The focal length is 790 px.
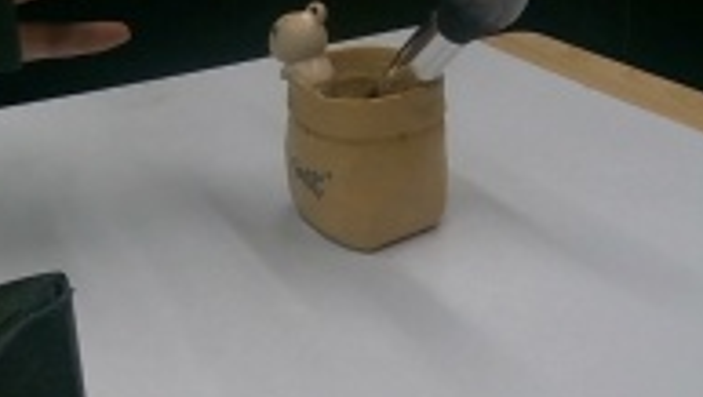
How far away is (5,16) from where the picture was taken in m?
0.35

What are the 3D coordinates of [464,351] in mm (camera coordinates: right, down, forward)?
(44, 60, 304)

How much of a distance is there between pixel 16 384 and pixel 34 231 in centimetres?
35.4

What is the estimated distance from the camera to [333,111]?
1.130ft

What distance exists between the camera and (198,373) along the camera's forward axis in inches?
11.87

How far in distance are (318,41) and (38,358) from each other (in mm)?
298

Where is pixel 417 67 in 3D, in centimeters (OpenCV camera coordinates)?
(2.9, -5.7, 34.9)

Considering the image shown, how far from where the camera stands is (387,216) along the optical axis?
1.201ft

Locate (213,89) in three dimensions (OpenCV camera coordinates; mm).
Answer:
(-99, -78, 582)

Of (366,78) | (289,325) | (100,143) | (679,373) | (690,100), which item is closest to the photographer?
(679,373)

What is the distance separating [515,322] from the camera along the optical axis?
31.8 centimetres

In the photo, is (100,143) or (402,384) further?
(100,143)

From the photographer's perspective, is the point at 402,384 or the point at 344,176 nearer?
the point at 402,384

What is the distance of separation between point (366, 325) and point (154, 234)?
13.3 centimetres

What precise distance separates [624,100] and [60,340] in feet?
1.78

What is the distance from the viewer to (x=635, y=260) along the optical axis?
35.3 cm

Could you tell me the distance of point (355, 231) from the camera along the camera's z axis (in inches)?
14.45

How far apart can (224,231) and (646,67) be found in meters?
1.26

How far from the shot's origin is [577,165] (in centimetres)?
44.5

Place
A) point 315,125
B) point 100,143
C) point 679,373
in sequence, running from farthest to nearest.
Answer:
point 100,143
point 315,125
point 679,373

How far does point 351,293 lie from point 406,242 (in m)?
0.05

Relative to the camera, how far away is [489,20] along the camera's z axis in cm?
30.8

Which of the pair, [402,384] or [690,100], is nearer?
[402,384]
